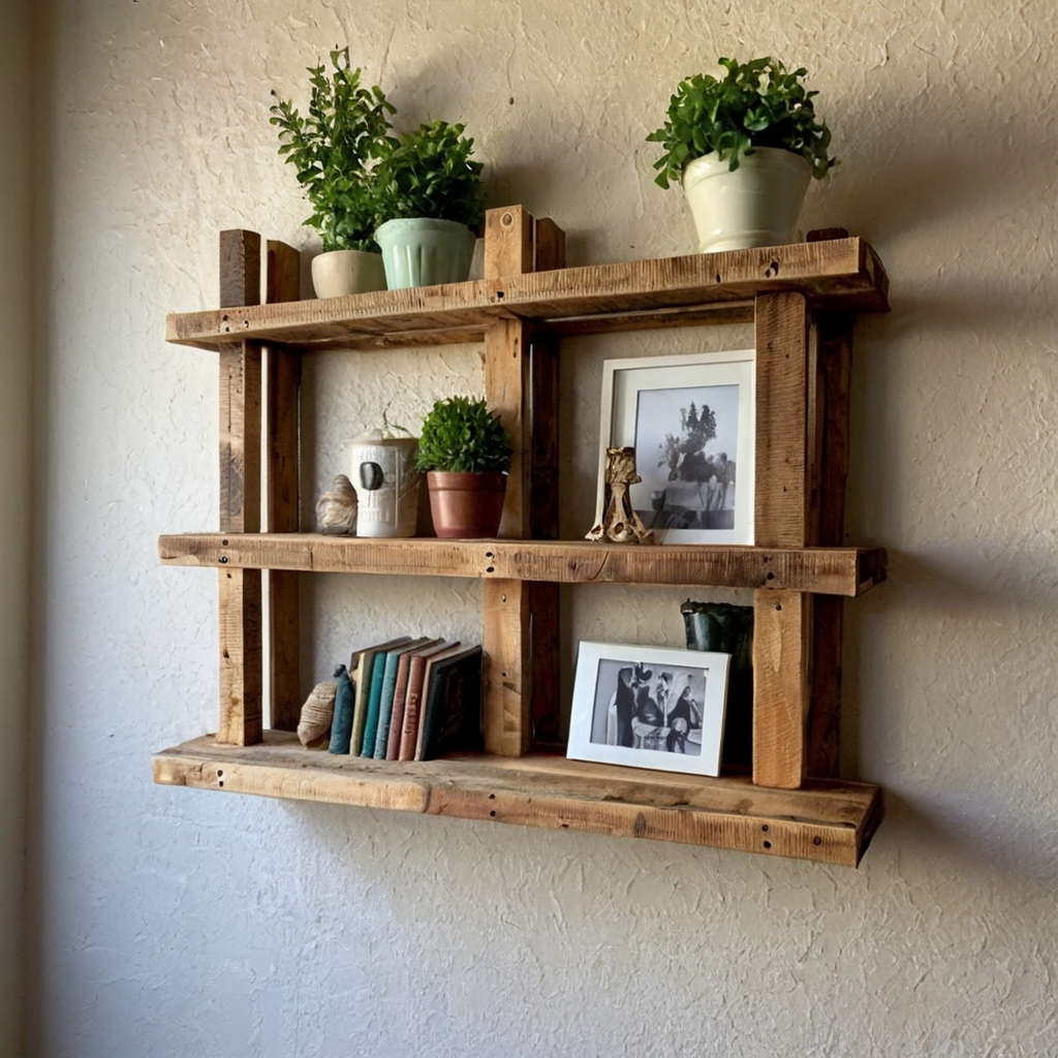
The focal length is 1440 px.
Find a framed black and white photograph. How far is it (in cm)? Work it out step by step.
Pixel: (685, 442)
Endpoints: (663, 358), (712, 541)
Apparent span = √((712 − 663)² + (541 − 358)²) = 189 px
Physical span ≈ 28.4 cm
Distance from the camera = focal length × physical span ÷ apparent span = 1440 × 28.4 ÷ 189 = 216.4 cm
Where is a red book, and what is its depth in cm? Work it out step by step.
Pixel: (415, 696)
Endpoints: (399, 759), (440, 644)
Apparent span = √((440 − 399)² + (759 − 644)²) = 122 px
Physical span ≈ 18.7 cm
Distance from the camera = focal length × physical span ÷ apparent span = 1440 × 18.7 ÷ 122 = 220.7 cm
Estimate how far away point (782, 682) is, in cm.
200.0
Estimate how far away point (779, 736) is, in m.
2.009
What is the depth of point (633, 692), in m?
2.142
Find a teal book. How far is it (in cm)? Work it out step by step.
Pixel: (391, 694)
Endpoints: (371, 755), (412, 640)
Apparent span = √((412 − 371)² + (755 − 640)²) = 122 px
Physical span ≈ 18.9 cm
Distance from the camera = focal length × physical span ÷ apparent span = 1440 × 18.9 ÷ 122 = 223.1 cm
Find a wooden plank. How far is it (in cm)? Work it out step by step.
Pixel: (539, 560)
Endpoints: (159, 549), (883, 570)
Apparent span = √((883 − 159)² + (570 − 549)²) = 724 px
Physical span ≈ 102.9 cm
Distance from the camera = focal length × physical span ÷ apparent span = 1440 × 102.9 ÷ 724 = 204.7 cm
